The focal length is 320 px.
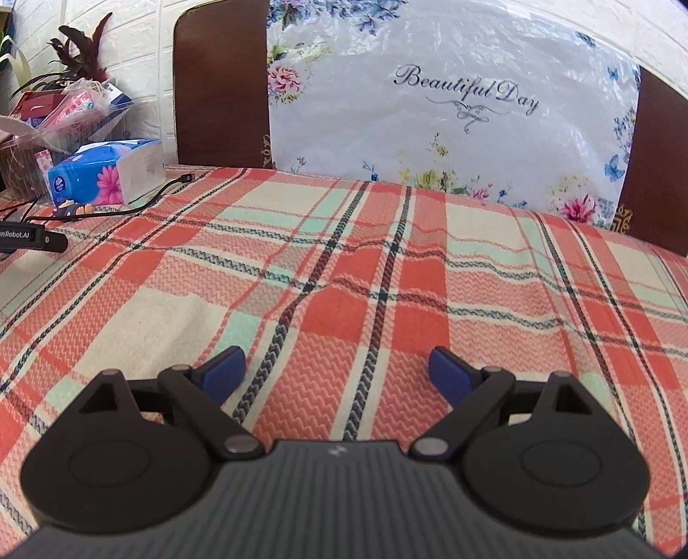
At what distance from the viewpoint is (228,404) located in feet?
0.415

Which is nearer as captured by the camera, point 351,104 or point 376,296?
point 376,296

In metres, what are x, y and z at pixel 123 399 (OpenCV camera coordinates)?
(-0.059, 0.032, 0.067)

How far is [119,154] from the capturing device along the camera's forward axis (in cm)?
25.6

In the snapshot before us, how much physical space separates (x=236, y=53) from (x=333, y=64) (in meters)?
0.130

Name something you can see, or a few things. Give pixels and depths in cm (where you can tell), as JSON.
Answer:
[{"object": "floral bag", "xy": [452, 102], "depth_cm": 29.9}, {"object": "black cable", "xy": [144, 206]}, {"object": "blue tissue pack", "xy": [103, 173], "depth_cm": 25.2}, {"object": "plaid bedspread", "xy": [344, 275], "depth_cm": 20.1}, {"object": "brown headboard", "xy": [219, 81], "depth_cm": 33.8}]

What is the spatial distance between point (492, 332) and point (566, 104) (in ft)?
0.983

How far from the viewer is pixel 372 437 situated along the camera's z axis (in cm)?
11.8

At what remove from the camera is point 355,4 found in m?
0.256

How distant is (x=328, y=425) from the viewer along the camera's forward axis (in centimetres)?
12.2

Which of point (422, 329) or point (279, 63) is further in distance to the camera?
point (279, 63)

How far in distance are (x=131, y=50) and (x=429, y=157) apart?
19.69 inches

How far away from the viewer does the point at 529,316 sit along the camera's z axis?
0.177 meters

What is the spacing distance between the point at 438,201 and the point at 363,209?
0.082 m

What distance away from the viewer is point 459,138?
0.320m

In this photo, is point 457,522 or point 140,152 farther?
point 140,152

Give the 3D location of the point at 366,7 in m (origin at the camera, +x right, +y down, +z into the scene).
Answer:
(0.027, -0.296, 0.257)

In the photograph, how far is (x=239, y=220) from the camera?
0.254 m
